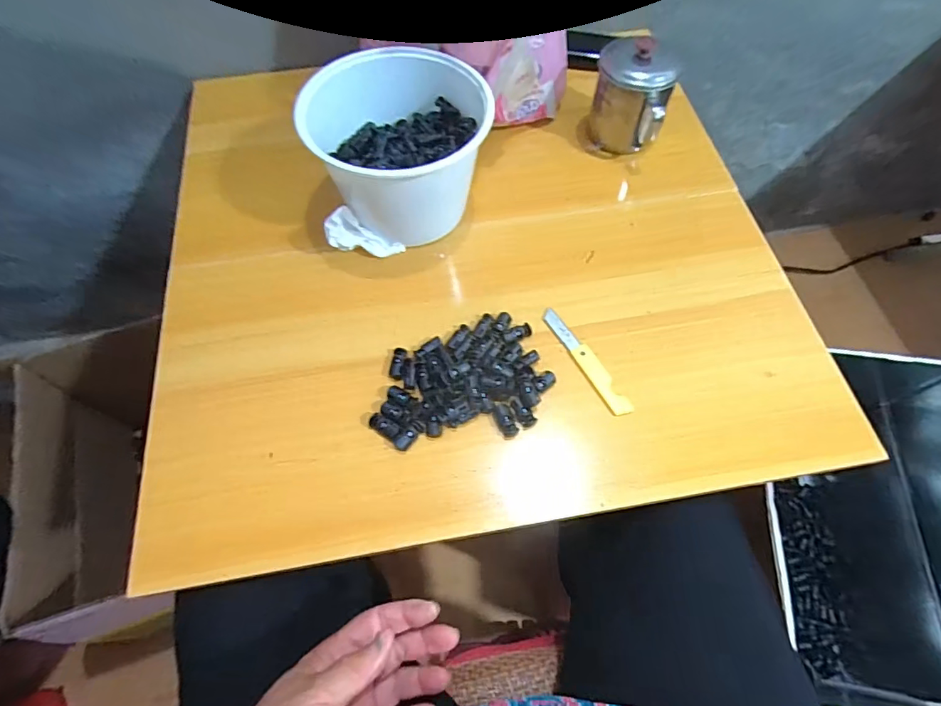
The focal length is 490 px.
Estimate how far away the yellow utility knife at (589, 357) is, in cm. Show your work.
Edge pixels: (548, 309), (626, 414)
True size across the view ≈ 11.8 cm
Size in the image = √((626 − 548)² + (414 − 309)²) = 131 px
Distance = focal length × true size / size in the image = 490 × 11.8 / 131 = 44.1 cm
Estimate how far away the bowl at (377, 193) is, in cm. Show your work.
Edge pixels: (292, 121), (493, 121)
True size across the view ≈ 19.6 cm
Size in the image = 493 − 292 = 201 px
Distance = focal length × true size / size in the image = 490 × 19.6 / 201 = 47.8 cm
